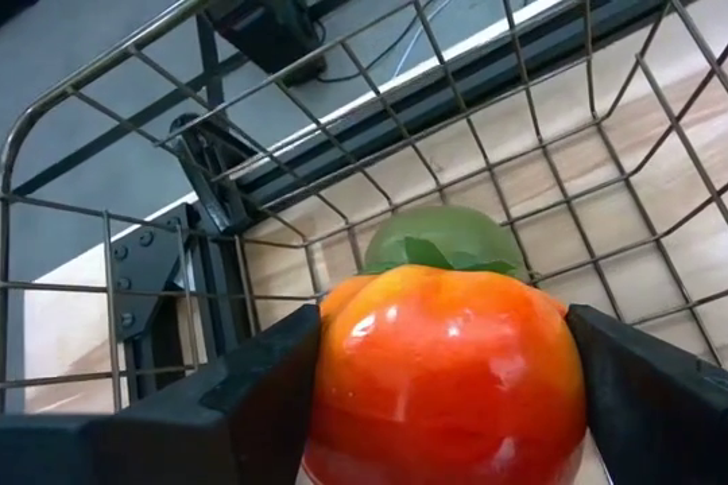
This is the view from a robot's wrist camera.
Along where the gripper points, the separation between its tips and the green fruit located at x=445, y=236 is 5.6 centimeters.
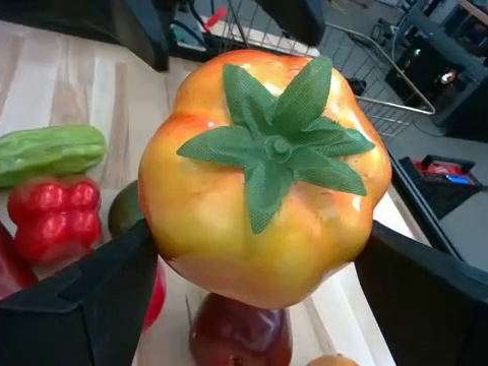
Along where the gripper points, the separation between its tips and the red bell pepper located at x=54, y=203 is 10.8 centimeters.
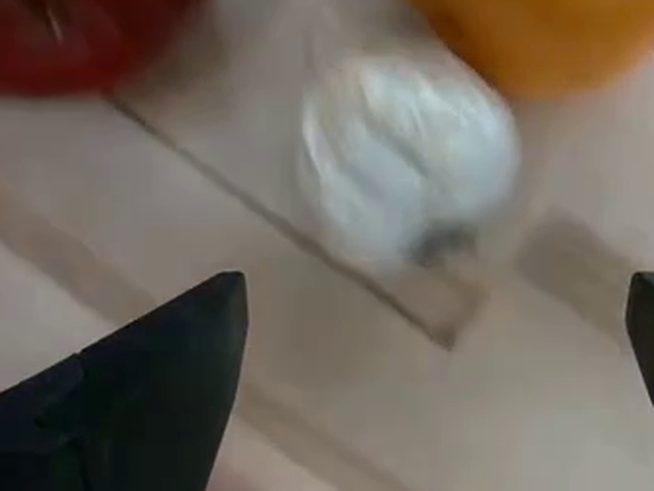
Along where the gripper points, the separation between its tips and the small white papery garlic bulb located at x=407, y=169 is 1.1 centimeters.
